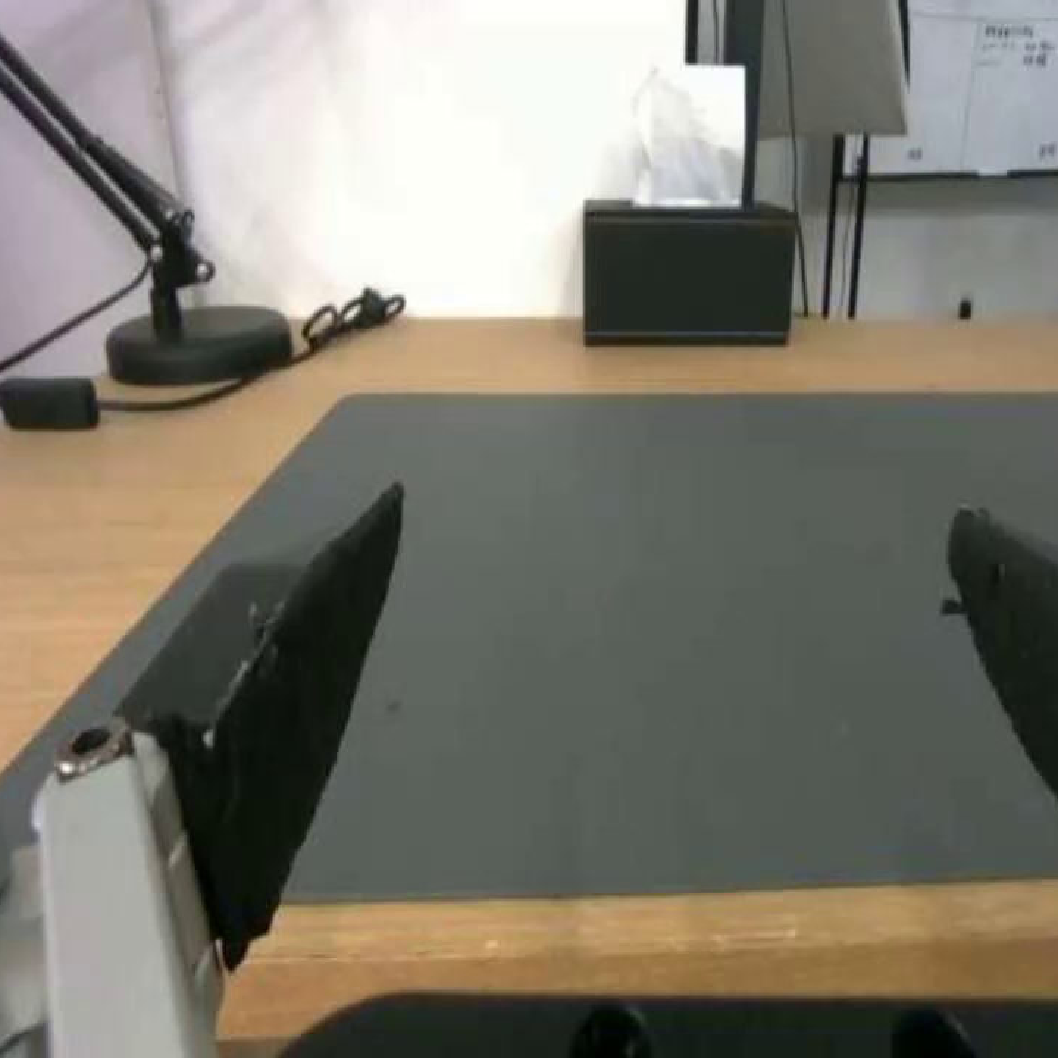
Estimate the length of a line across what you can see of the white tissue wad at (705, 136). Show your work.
True size: about 10.2 cm
Opposite edges: (638, 136), (744, 136)
Apparent size = 744 - 638 = 106 px
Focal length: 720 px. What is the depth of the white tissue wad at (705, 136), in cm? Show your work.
Depth = focal length * true size / apparent size = 720 * 10.2 / 106 = 69.3 cm
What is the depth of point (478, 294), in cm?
81.0
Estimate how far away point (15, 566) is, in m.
0.335
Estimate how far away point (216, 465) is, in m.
0.444
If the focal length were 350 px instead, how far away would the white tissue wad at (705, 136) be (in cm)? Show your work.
Depth = focal length * true size / apparent size = 350 * 10.2 / 106 = 33.7 cm
